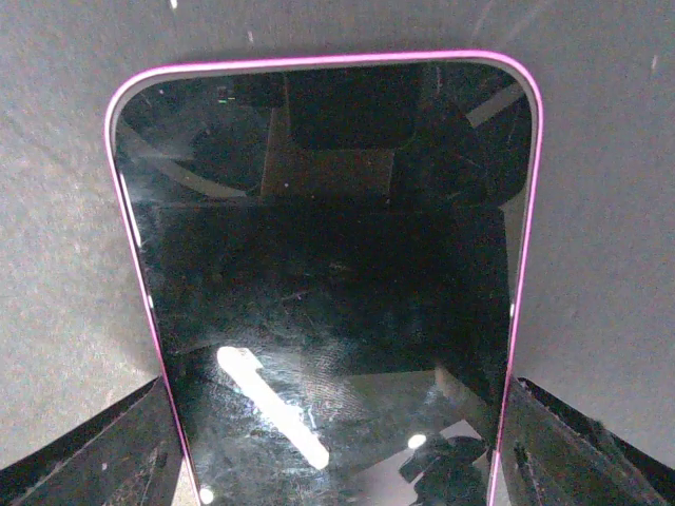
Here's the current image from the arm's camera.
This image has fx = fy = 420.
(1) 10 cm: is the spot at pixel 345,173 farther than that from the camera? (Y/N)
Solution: N
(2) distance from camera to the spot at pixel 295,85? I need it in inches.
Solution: Its depth is about 2.6 in.
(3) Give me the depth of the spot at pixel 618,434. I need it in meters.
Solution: Estimated at 0.110 m.
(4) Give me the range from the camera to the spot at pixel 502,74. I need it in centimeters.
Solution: The spot at pixel 502,74 sits about 6.9 cm away.
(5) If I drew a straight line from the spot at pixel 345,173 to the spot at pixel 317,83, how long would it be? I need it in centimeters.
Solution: The distance is about 1.5 cm.
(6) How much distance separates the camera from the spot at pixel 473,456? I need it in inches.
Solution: It's about 3.8 in away.
